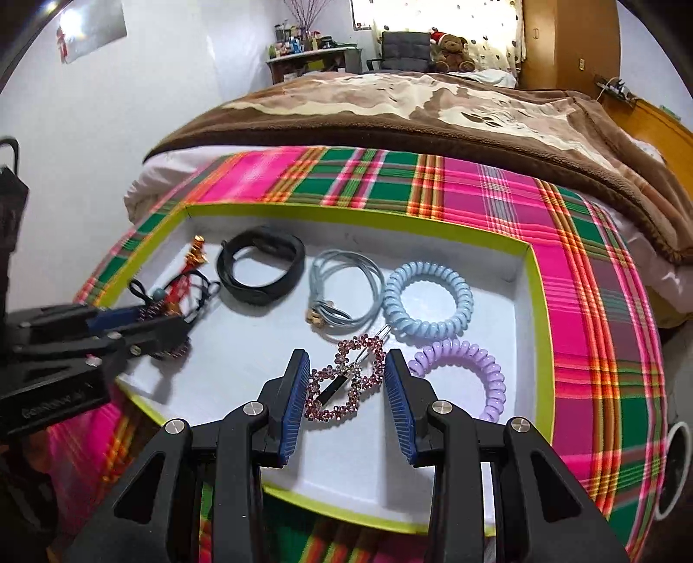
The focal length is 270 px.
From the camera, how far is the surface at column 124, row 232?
From the lens, the surface at column 124, row 232 is about 1.033 meters away.
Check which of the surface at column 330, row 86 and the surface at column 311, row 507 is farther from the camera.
Looking at the surface at column 330, row 86 and the surface at column 311, row 507, the one further back is the surface at column 330, row 86.
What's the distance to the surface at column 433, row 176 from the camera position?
The surface at column 433, row 176 appears at a camera distance of 0.240 meters.
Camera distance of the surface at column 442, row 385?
The surface at column 442, row 385 appears at a camera distance of 0.119 meters.
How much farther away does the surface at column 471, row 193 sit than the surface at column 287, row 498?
From the camera, the surface at column 471, row 193 is more distant than the surface at column 287, row 498 by 0.152 meters.
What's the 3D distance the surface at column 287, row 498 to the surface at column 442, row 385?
A straight line from the surface at column 287, row 498 to the surface at column 442, row 385 would be 0.088 meters long.
